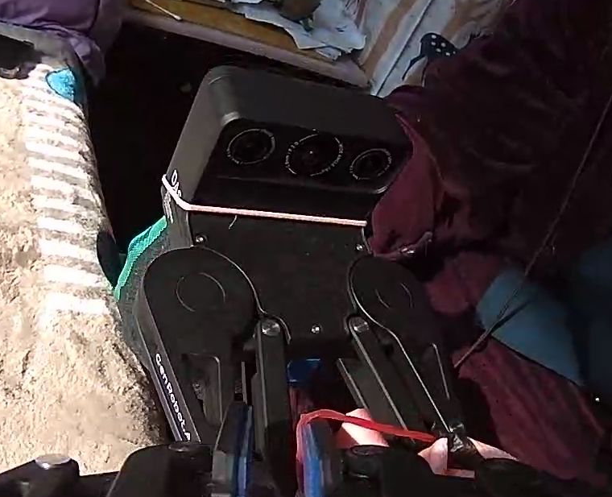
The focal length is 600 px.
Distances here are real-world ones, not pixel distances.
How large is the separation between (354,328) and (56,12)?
592mm

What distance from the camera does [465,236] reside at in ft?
1.52

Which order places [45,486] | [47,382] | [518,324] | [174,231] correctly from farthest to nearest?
1. [518,324]
2. [47,382]
3. [174,231]
4. [45,486]

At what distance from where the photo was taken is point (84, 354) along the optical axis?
0.33 metres

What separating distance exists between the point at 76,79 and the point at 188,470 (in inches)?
23.01

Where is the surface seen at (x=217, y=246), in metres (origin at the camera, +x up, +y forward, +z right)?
(0.001, 0.222, -0.033)

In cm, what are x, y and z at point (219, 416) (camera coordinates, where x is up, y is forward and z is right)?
(-5.0, 17.2, -2.5)

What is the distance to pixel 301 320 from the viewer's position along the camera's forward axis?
0.718ft

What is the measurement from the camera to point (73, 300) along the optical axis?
0.36 m

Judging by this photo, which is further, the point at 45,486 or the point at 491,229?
the point at 491,229

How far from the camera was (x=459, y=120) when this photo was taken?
0.46m

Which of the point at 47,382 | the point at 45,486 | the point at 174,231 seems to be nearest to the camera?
the point at 45,486

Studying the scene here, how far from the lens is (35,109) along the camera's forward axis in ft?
1.62

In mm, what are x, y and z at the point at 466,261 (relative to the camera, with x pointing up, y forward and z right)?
(-10, 474, 129)

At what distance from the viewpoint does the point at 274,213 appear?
9.46 inches

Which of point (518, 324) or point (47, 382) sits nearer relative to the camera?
point (47, 382)

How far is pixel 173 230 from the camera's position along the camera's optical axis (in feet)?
0.77

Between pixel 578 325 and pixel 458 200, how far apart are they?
13.7 cm

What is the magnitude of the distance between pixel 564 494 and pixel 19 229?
379 mm

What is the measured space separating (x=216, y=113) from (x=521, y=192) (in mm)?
326

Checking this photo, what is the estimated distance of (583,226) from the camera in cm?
41.6

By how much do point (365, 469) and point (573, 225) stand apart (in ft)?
1.23

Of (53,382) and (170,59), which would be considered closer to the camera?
(53,382)
